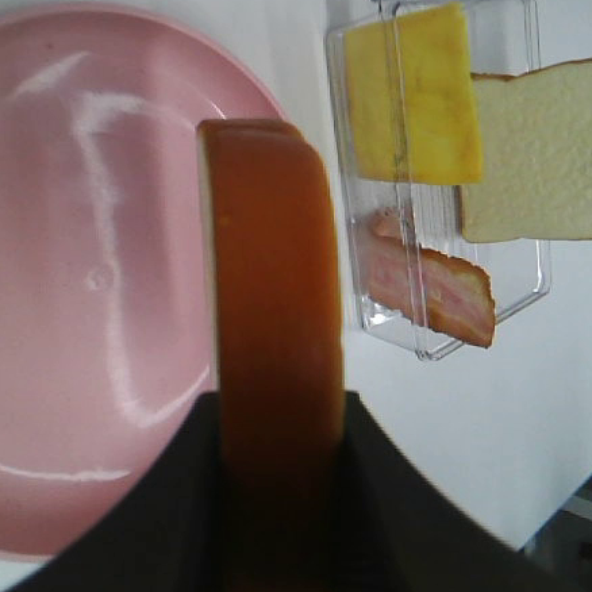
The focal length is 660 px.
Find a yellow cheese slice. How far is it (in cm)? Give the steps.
Position in the image: (430, 37)
Edges: (401, 17), (421, 181)
Span in pixels = sqrt((421 - 401)**2 + (181 - 17)**2) = 165 px
Real span ~ 7.7 cm
Depth = focal length * real span / span in pixels = 660 * 7.7 / 165 = 30.8 cm
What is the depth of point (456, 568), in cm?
6.7
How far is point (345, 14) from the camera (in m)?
0.365
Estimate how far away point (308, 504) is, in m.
0.094
